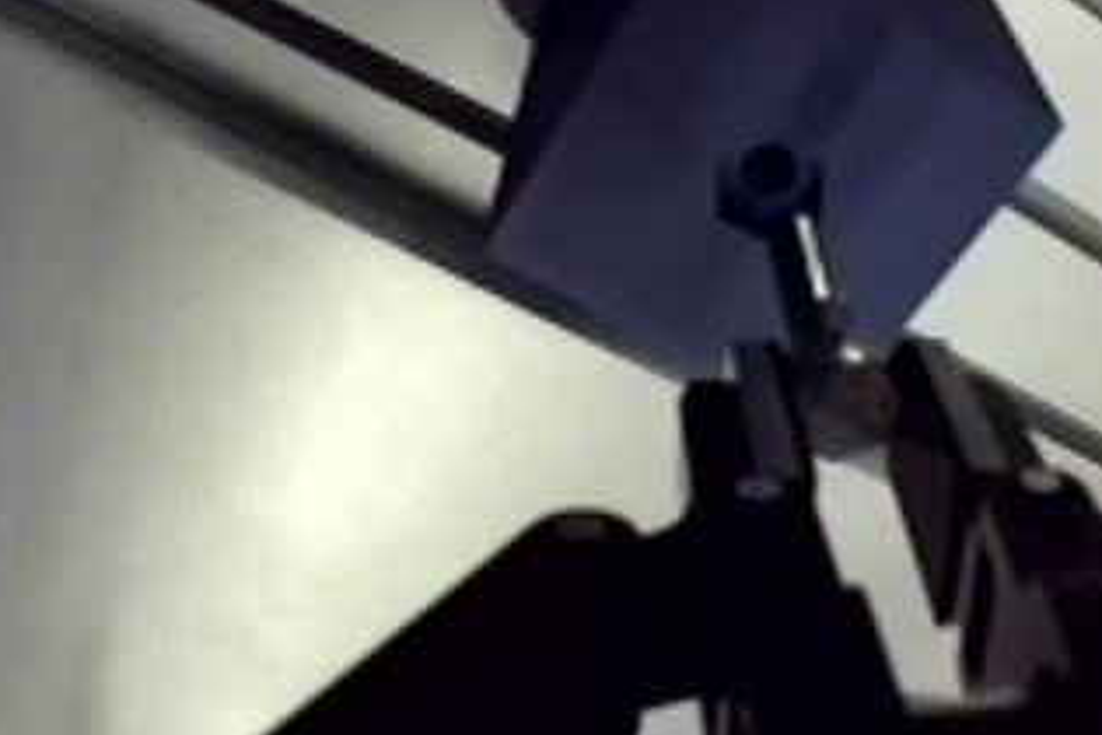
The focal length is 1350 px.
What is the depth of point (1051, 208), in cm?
31.4
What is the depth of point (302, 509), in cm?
35.8
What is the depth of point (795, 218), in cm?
20.8
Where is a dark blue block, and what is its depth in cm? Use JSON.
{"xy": [760, 22], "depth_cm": 21.2}
